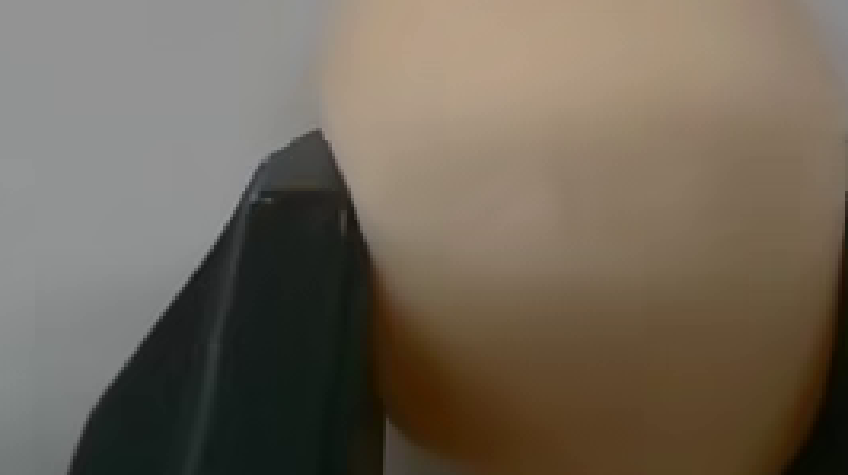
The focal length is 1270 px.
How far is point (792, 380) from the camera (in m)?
0.077
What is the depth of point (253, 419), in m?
0.065
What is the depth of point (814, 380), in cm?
7.8
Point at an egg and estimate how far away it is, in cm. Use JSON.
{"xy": [588, 113], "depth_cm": 7.4}
